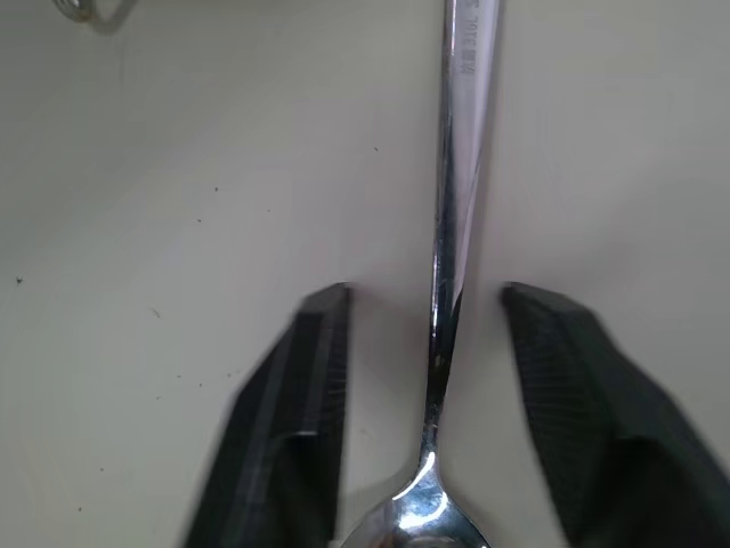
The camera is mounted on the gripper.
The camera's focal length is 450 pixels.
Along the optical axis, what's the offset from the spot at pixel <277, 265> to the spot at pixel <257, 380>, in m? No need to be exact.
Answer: -0.03 m
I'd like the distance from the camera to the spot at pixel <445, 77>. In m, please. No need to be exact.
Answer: 0.10 m
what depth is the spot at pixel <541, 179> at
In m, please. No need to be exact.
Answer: 0.10 m
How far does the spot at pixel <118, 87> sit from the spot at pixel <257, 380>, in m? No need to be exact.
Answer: 0.08 m
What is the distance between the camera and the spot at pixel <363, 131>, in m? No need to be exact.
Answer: 0.10 m
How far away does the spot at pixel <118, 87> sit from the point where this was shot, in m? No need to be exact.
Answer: 0.11 m
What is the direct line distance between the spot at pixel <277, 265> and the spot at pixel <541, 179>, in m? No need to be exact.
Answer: 0.06 m
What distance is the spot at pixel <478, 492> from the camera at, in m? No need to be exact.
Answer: 0.10 m
